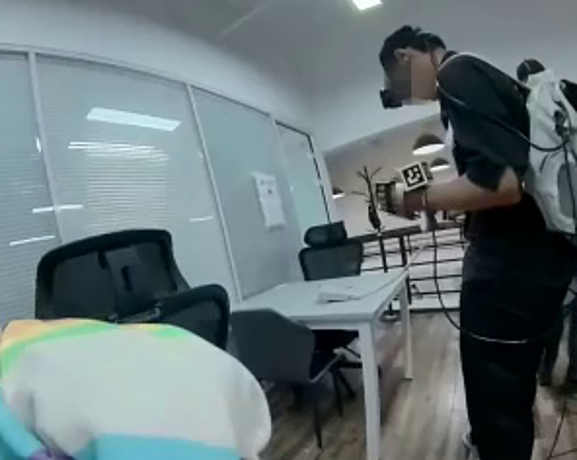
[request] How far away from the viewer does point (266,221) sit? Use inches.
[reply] Approximately 94.9 in
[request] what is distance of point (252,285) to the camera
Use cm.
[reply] Approximately 209.1 cm
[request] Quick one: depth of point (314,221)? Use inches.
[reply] Approximately 128.9 in
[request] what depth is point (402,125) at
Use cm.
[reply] Approximately 336.8 cm
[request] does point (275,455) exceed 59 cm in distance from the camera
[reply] Yes
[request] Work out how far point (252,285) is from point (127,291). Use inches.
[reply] Approximately 66.3 in
